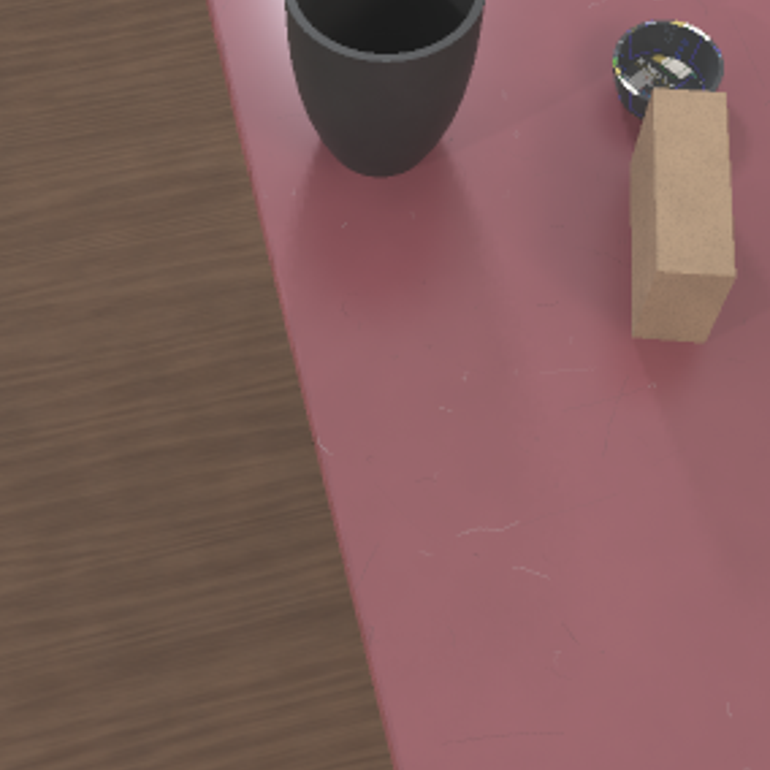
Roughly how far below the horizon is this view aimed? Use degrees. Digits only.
64
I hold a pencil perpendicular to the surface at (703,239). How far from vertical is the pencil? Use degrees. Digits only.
0
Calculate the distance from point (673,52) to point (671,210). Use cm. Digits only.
15.6
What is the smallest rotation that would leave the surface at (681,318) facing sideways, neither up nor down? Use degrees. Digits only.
0
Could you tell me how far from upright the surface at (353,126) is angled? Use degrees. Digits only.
7
